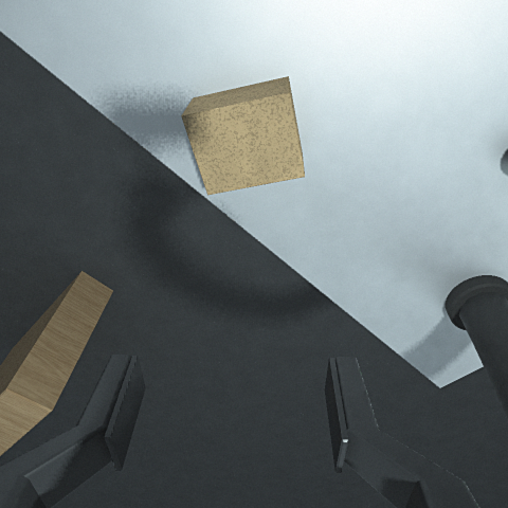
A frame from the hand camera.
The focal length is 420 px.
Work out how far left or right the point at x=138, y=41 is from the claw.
left: 4.6 inches
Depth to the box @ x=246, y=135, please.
15.6 inches
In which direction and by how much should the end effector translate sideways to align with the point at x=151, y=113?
left: 4.5 inches
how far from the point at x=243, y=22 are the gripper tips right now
14.4 inches
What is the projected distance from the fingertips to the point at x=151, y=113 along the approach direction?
14.3 inches
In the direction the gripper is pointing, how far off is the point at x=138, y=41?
14.2 inches
